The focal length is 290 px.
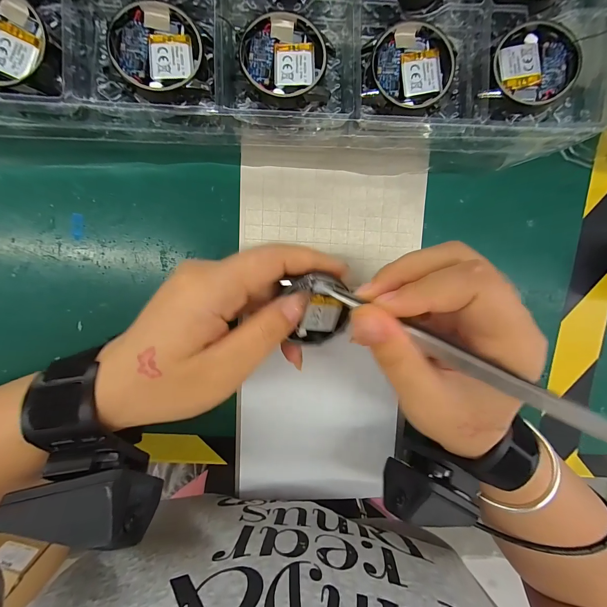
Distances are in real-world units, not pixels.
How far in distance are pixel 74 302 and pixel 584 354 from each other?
1.267 ft

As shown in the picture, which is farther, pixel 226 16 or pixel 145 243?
pixel 145 243

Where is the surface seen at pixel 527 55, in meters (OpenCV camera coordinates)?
(0.124, -0.137, 0.159)

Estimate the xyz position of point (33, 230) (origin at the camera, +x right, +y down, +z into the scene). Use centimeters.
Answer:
(-17.6, -4.7, 18.7)

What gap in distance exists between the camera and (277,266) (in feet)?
0.452

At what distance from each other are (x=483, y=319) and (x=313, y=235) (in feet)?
0.403

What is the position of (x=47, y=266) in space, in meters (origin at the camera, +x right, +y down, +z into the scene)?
(-0.169, -0.024, 0.189)

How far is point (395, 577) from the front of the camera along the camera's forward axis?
153 mm

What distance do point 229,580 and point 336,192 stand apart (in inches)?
9.04

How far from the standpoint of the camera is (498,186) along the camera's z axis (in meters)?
0.209

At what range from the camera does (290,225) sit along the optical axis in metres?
0.201

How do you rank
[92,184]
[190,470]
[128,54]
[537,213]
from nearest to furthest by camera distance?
[128,54], [92,184], [537,213], [190,470]

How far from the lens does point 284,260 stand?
138 mm

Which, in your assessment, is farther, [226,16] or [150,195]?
[150,195]

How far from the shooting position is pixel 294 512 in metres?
0.195

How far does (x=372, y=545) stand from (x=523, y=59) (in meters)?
0.292

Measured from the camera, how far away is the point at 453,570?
0.576ft

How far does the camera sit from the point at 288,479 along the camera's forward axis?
0.742 ft

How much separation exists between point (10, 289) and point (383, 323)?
0.778ft

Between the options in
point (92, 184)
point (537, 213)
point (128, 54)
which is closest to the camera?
point (128, 54)

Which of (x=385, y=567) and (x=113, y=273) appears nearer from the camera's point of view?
(x=385, y=567)

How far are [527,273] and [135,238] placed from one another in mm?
286

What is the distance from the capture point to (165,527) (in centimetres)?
19.4
